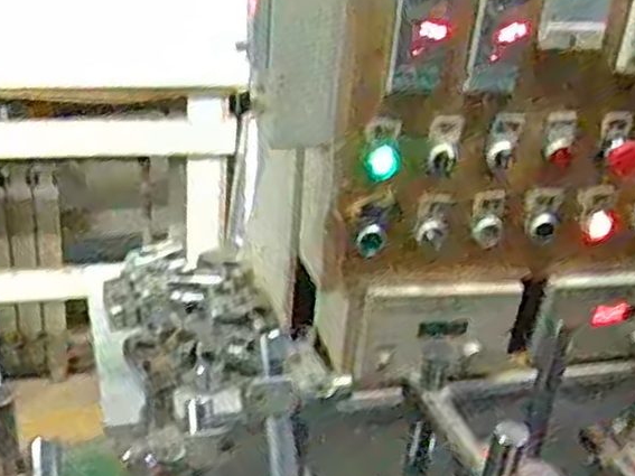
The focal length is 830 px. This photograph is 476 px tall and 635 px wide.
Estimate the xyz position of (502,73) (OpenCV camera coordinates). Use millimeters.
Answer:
(181, -161, 839)

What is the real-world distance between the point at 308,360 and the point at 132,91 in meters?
1.539

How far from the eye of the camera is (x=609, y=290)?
3.123ft

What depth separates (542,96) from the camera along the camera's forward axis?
849 millimetres

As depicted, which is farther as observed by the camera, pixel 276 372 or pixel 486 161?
pixel 486 161

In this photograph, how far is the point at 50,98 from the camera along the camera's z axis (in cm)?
216.2

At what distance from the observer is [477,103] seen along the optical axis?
84.2 cm

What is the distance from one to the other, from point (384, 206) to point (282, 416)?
258 millimetres

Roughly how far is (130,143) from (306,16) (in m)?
1.552

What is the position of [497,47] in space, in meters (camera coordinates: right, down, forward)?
(0.176, -0.185, 0.837)

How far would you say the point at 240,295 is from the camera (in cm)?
107.4

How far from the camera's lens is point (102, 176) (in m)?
2.408

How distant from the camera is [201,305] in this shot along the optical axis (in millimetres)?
1040

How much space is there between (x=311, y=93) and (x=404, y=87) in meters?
0.093

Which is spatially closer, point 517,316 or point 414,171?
point 414,171

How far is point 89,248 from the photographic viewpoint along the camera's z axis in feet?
8.022

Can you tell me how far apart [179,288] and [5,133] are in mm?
1354

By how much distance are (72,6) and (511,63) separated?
1532 millimetres

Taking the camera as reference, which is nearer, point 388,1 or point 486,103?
point 388,1

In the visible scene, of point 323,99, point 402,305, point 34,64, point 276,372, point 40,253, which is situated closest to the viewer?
point 276,372

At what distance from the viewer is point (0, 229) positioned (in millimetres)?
2290

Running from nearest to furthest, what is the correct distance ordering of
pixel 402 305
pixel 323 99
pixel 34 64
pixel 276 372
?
pixel 276 372
pixel 323 99
pixel 402 305
pixel 34 64

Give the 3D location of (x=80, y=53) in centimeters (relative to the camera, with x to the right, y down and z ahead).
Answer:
(-60.9, -47.3, 213.7)
